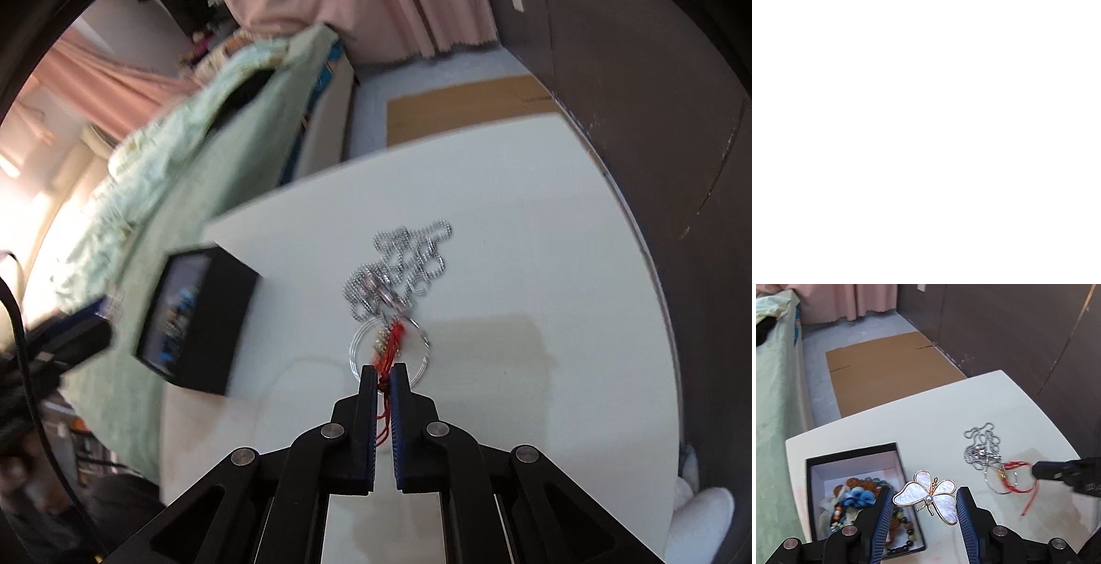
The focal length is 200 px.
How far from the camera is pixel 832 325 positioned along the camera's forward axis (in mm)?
1430

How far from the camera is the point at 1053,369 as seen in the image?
62.7 centimetres

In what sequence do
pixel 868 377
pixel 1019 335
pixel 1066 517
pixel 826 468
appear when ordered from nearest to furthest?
pixel 826 468 < pixel 1066 517 < pixel 1019 335 < pixel 868 377

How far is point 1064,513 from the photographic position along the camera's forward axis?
23.7 cm

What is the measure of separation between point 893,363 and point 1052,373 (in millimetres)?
842

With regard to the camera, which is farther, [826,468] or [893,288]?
[893,288]

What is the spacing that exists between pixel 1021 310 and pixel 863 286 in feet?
3.907

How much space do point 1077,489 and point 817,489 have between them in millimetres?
269

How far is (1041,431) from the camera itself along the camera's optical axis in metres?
0.329

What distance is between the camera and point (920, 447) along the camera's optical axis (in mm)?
287

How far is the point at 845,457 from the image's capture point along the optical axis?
8.18 inches

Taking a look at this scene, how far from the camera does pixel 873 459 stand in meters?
0.225

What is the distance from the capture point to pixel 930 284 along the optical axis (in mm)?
1074

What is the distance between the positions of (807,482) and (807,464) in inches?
0.82

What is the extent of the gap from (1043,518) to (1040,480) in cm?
6.0

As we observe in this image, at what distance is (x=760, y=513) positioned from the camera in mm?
187

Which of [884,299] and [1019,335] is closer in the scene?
[1019,335]

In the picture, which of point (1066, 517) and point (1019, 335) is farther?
point (1019, 335)

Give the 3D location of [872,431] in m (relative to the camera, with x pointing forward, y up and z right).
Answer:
(0.295, -0.010, -0.084)

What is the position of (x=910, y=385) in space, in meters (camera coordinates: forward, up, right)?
(1.031, 0.200, -0.092)

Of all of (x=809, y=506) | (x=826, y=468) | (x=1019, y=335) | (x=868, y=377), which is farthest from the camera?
(x=868, y=377)

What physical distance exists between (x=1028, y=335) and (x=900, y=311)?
49.27 inches

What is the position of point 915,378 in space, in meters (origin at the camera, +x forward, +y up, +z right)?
(1.069, 0.247, -0.068)
